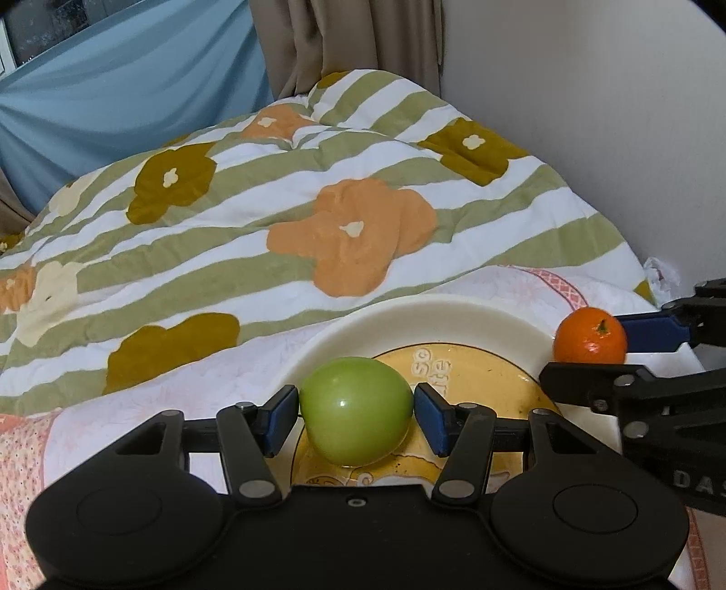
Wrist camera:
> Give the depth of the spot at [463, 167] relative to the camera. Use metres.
0.617 metres
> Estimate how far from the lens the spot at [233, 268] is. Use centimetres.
50.1 centimetres
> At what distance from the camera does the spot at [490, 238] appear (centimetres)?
49.3 centimetres
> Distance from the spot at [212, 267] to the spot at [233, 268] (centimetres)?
4.0 centimetres
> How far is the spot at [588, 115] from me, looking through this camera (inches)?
22.1 inches
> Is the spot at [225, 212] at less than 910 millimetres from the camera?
yes
